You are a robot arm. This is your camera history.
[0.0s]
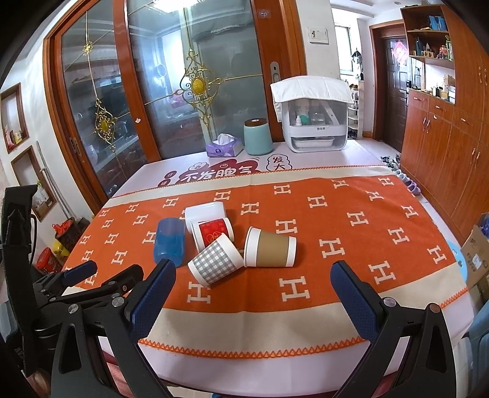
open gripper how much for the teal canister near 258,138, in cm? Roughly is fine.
11 centimetres
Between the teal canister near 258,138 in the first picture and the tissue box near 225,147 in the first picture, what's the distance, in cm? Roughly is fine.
15 centimetres
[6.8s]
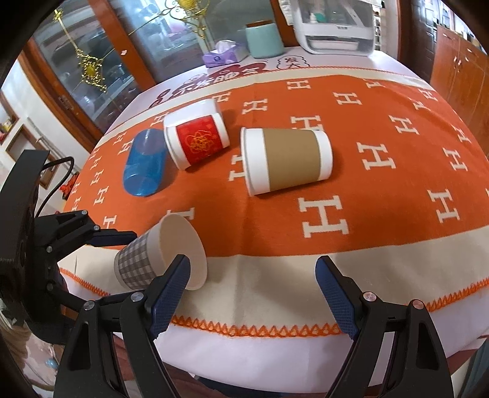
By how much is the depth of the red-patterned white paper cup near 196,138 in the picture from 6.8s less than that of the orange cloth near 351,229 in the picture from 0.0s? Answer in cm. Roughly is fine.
15 centimetres
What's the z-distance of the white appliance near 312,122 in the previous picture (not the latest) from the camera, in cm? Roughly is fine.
64 centimetres
